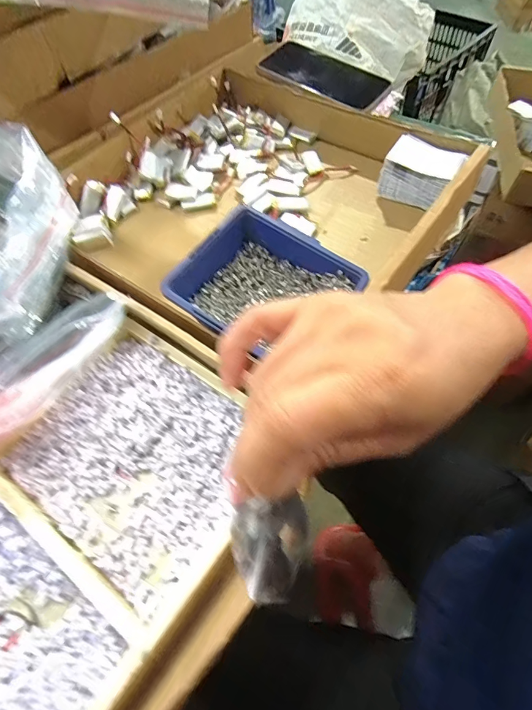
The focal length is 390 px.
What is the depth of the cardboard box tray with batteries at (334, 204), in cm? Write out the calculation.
Edge pixels: (94, 148), (405, 287)
Actual size parallel to the image plane ≈ 37.8 cm
Size in pixels = √((405 − 94)² + (287 − 148)²) = 341 px
Depth = focal length × actual size ÷ size in pixels = 390 × 37.8 ÷ 341 = 43.2 cm
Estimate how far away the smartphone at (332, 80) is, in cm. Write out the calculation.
Edge pixels: (269, 54), (381, 99)
Actual size parallel to the image plane ≈ 15.4 cm
Size in pixels = √((381 − 269)² + (99 − 54)²) = 121 px
Depth = focal length × actual size ÷ size in pixels = 390 × 15.4 ÷ 121 = 49.6 cm
